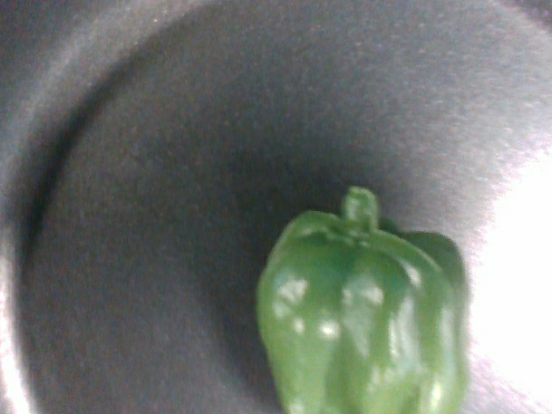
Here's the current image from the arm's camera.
Q1. Work out how far pixel x=123, y=18 is from the camera's viewpoint. Answer in centimeters. No need to be exact. Answer in a sentence.
A1. Pixel x=123, y=18 sits 14 cm from the camera.

Q2. Work out how far pixel x=508, y=63 is from the camera's viewpoint. Answer in centimeters. No need to be exact. Answer in a sentence.
A2. Pixel x=508, y=63 sits 15 cm from the camera.

Q3. Work out how far pixel x=306, y=68 is from the camera's viewpoint. Answer in centimeters. No need to be exact. Answer in a sentence.
A3. Pixel x=306, y=68 sits 15 cm from the camera.

Q4. Work out how far pixel x=63, y=402 is from the camera's viewpoint. Answer in centimeters. No need to be exact. Answer in a sentence.
A4. Pixel x=63, y=402 sits 15 cm from the camera.

Q5. Work out how far pixel x=54, y=145 is from the camera's viewpoint. Answer in centimeters. No need to be exact. Answer in a sentence.
A5. Pixel x=54, y=145 sits 15 cm from the camera.

Q6. Work out how far pixel x=391, y=374 is from the camera's viewpoint. Answer in centimeters. No need to be exact. Answer in a sentence.
A6. Pixel x=391, y=374 sits 11 cm from the camera.

Q7. How much is the distance from pixel x=508, y=63 to pixel x=54, y=145? Answer in centimeters. No need to be exact. Answer in a sentence.
A7. Pixel x=508, y=63 and pixel x=54, y=145 sit about 12 cm from each other.

Q8. What's the distance between pixel x=516, y=142 and pixel x=123, y=18? Answer in centimeters. No need to be exact. Answer in a sentence.
A8. The straight-line distance between pixel x=516, y=142 and pixel x=123, y=18 is 11 cm.

